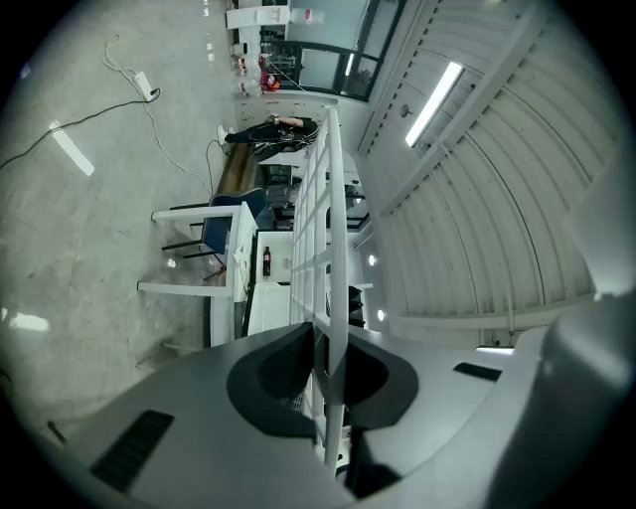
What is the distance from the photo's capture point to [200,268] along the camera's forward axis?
1.436m

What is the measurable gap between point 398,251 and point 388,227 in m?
0.512

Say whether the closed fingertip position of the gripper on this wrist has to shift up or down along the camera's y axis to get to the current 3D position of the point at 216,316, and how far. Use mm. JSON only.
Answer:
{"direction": "down", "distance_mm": 652}

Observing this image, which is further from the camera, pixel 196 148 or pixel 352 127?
pixel 352 127

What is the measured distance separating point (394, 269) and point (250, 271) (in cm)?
229.1

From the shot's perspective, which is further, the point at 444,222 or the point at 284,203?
the point at 284,203

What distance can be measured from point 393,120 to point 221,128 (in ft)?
9.752

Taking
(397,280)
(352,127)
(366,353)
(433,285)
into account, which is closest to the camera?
(366,353)

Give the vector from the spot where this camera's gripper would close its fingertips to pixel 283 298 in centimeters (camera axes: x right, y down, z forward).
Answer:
(-19.3, 20.7, 69.8)

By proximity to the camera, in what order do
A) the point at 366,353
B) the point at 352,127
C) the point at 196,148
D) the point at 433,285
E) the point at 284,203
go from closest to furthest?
the point at 366,353 → the point at 196,148 → the point at 433,285 → the point at 352,127 → the point at 284,203

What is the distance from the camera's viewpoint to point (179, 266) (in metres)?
1.103

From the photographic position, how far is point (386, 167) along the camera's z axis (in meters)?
2.593

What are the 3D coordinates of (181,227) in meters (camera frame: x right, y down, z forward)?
(-1.271, -0.236, 1.119)

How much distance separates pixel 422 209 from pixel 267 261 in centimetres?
215.5

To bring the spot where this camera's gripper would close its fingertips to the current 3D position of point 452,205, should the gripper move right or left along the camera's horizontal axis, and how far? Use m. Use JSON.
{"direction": "right", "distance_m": 1.602}

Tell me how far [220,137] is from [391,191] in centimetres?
294.2

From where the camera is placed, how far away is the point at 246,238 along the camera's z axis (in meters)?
0.912

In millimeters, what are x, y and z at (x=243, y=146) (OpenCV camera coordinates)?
(-1364, -1984, 2313)

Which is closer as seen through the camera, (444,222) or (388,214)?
(444,222)

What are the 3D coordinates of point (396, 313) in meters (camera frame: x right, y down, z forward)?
(1.325, 1.031, 2.241)

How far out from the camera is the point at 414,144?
1.474 metres

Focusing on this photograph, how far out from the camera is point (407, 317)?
6.474 feet

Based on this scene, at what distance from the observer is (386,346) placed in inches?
2.71

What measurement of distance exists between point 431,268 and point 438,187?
1089 mm

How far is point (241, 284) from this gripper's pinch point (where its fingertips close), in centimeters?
80.0

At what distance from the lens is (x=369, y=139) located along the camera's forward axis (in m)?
2.915

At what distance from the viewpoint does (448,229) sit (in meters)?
1.464
